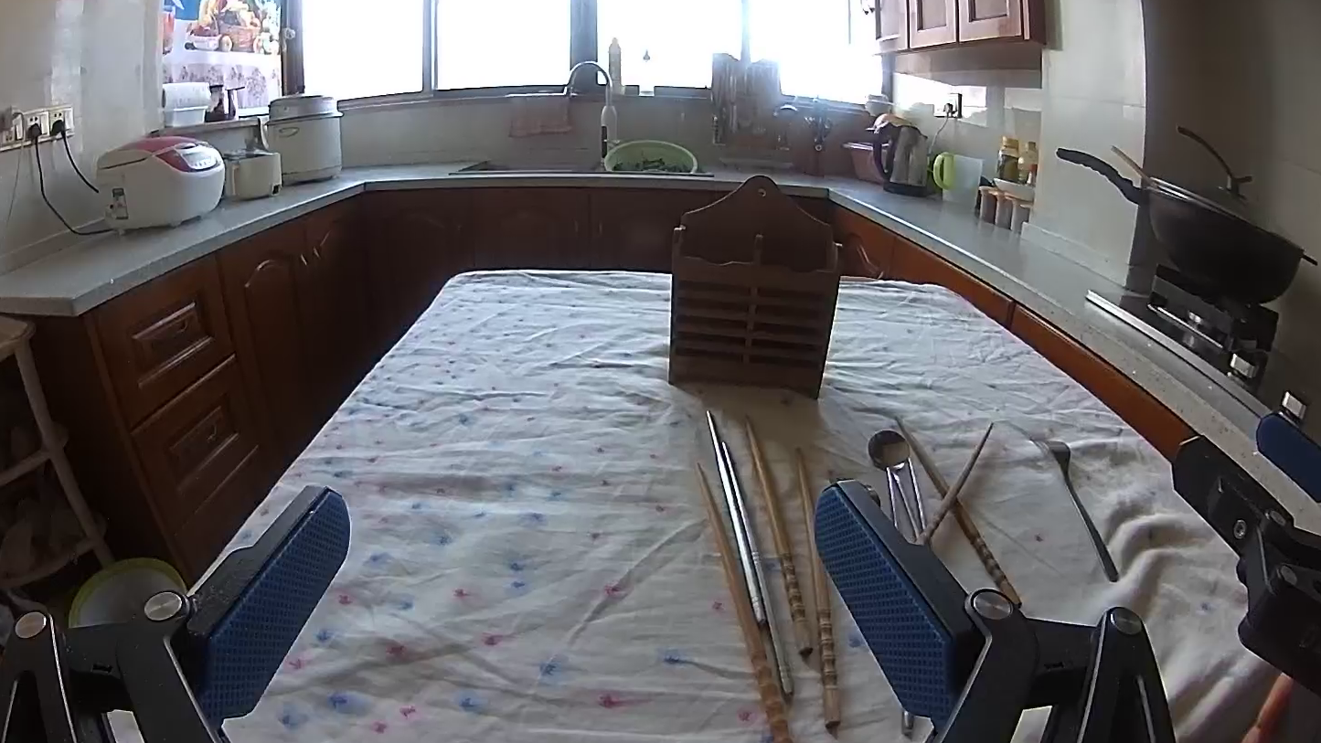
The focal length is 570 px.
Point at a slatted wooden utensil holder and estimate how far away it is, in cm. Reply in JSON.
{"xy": [754, 267], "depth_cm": 46.1}
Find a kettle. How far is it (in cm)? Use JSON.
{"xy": [902, 147], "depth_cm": 153.0}
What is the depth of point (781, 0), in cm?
201.0
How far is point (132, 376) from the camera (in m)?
0.768
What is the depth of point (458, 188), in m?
1.658
